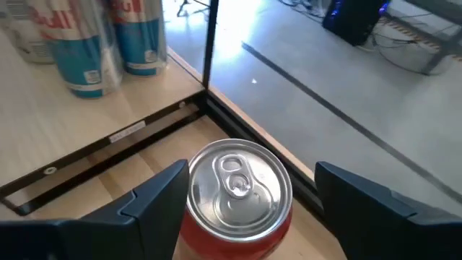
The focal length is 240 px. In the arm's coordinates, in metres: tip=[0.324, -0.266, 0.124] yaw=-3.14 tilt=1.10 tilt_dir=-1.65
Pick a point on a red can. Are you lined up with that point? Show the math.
Red can: at (238, 189)
Where the gripper would land if lowered vertically: (253, 183)
Gap right in the image ≈ -0.007 m
Gap up in the image ≈ -0.004 m
Image right, in the arm's axes = (cos(yaw), sin(yaw)) = (cos(-3.14), sin(-3.14)) = (-1.000, -0.002)
Image up, in the arm's axes = (-sin(yaw), cos(yaw)) = (0.002, -1.000)
Move = gap right * image right + gap up * image up = -0.007 * (-1.000, -0.002) + (-0.004) * (0.002, -1.000) = (0.007, 0.004) m
New position = tip + move = (0.324, -0.266) + (0.007, 0.004) = (0.331, -0.262) m
Distance to move = sqrt(0.007^2 + 0.004^2) = 0.008 m
Lined up (within 0.02 m)? 0.008 < 0.02, so yes
